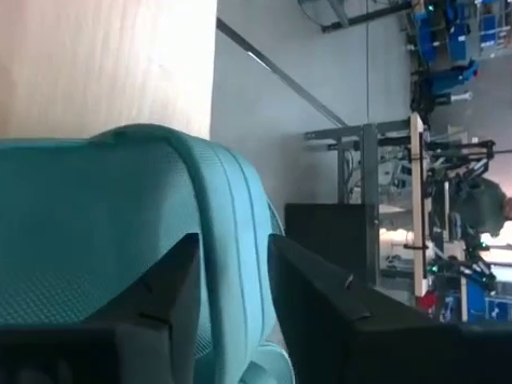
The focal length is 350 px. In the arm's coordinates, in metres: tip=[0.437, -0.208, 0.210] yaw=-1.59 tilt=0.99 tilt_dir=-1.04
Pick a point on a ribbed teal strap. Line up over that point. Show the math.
Ribbed teal strap: pixel (236, 238)
Spot straight below the gripper: (223, 245)
Gap right in the picture ≈ 0.009 m
Gap up in the picture ≈ 0.002 m
Picture right, in the arm's axes = (cos(yaw), sin(yaw)) = (cos(-1.59), sin(-1.59)) = (-0.019, -1.000)
Picture up, in the arm's axes = (-sin(yaw), cos(yaw)) = (1.000, -0.019)
Move = gap right * picture right + gap up * picture up = 0.009 * (-0.019, -1.000) + 0.002 * (1.000, -0.019) = (0.002, -0.009) m
New position = tip + move = (0.437, -0.208) + (0.002, -0.009) = (0.439, -0.217) m
Length of the move = sqrt(0.002^2 + (-0.009)^2) = 0.009 m
Lined up already (within 0.02 m)? 0.009 < 0.02, so yes
